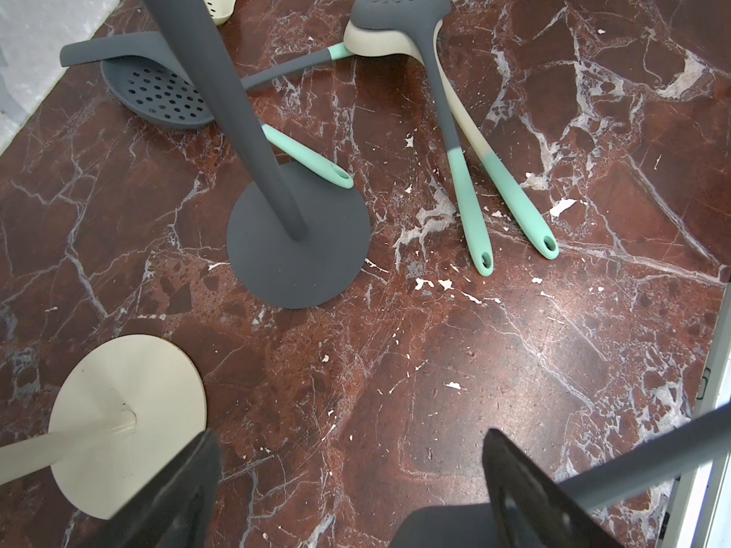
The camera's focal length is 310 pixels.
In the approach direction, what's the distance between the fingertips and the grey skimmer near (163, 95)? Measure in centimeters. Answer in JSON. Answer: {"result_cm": 26.7}
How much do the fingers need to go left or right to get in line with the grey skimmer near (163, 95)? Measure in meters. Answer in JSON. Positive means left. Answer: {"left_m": 0.179}
